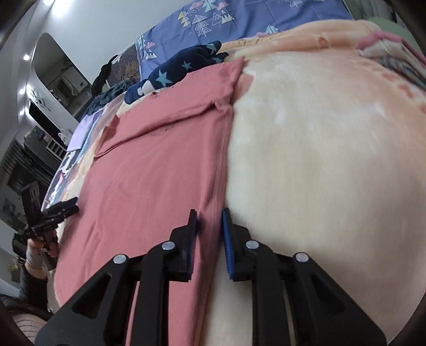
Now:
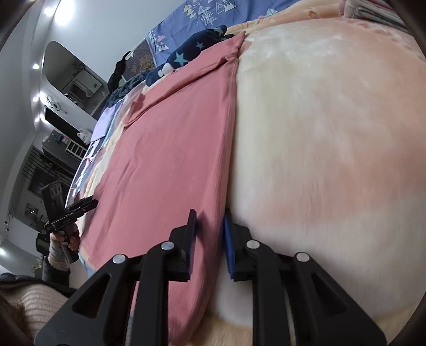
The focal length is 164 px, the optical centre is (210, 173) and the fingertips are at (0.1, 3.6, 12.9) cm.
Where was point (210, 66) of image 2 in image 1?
[193, 109]
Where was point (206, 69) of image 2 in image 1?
[188, 112]
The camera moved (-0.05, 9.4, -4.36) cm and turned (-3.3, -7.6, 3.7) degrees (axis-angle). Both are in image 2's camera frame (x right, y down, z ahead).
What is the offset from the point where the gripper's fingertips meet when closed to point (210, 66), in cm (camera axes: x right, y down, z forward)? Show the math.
Match in image 1: (193, 109)
Lens distortion: too large to triangulate
Depth by eye ≈ 25.0 cm
Right of the camera ≈ -0.1 cm
Down from the camera ≈ -19.2 cm
Offset = (right, down, depth) - fingertips = (-0.1, -19.2, 25.0) - (0.1, 3.6, 12.9) = (-0.2, -22.8, 12.1) cm
Between the fingers? no
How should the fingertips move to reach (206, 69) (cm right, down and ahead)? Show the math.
Match in image 1: (188, 112)
Lens distortion: too large to triangulate
Depth by eye ≈ 25.3 cm
Right of the camera ≈ -0.8 cm
Down from the camera ≈ -18.7 cm
Offset = (right, down, depth) - fingertips = (-0.8, -18.7, 25.3) - (0.1, 3.6, 12.9) = (-0.9, -22.3, 12.4) cm
Between the fingers? no
